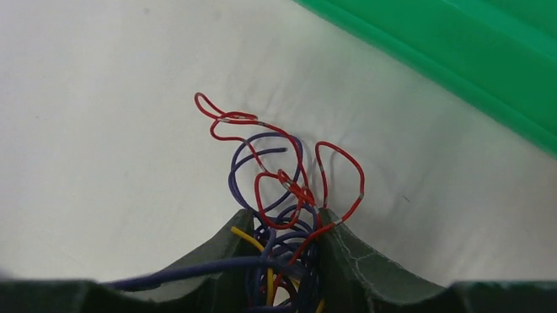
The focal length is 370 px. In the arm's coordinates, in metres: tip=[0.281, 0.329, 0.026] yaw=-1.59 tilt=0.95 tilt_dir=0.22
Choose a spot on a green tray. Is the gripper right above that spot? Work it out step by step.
Green tray: at (527, 38)
Going straight down, the gripper lands at: (290, 213)
Error right in the picture ≈ 0.079 m
Error up in the picture ≈ 0.053 m
Picture right, in the arm's axes = (cos(yaw), sin(yaw)) = (cos(-1.59), sin(-1.59)) = (-0.019, -1.000)
Picture up, in the arm's axes = (-sin(yaw), cos(yaw)) = (1.000, -0.019)
Move = error right · picture right + error up · picture up = 0.079 · (-0.019, -1.000) + 0.053 · (1.000, -0.019) = (0.051, -0.080) m
New position = tip + move = (0.281, 0.329) + (0.051, -0.080) = (0.332, 0.249) m
Length of the move = √(0.051² + (-0.080)²) = 0.095 m
Lined up (within 0.02 m)? 0.095 ≥ 0.02, so no
